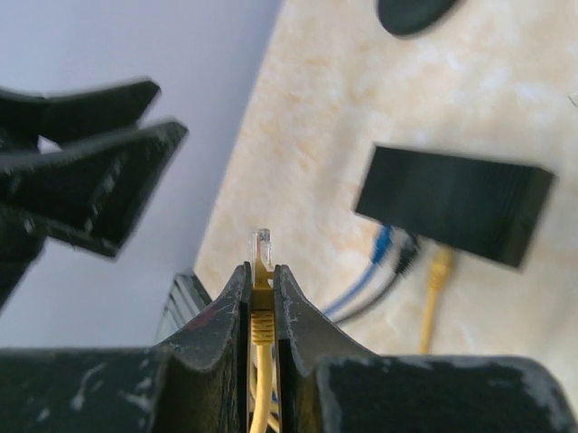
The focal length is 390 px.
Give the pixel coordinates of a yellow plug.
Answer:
(260, 244)

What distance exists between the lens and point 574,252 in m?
0.23

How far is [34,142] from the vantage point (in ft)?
0.85

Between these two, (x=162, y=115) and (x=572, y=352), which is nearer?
(x=572, y=352)

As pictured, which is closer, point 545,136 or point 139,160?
point 139,160

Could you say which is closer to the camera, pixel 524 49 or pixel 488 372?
pixel 488 372

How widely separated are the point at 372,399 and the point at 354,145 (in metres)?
0.40

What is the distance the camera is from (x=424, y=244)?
1.047ft

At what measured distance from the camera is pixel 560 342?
0.759 feet

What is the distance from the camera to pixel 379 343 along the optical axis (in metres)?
0.34

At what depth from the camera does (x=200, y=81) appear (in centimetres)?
65.9

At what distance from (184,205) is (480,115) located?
0.54 m

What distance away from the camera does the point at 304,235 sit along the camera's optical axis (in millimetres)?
450

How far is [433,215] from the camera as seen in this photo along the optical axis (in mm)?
287

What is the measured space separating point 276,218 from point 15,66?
0.42m

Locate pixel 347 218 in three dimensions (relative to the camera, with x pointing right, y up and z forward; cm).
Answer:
(5.9, -0.2, 39.9)

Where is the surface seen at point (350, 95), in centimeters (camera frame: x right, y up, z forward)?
(6.8, 13.3, 43.2)

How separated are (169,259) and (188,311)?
118 mm

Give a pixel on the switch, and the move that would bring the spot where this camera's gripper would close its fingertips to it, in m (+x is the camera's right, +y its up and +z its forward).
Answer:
[453,203], offset (0.124, 0.031, 0.126)
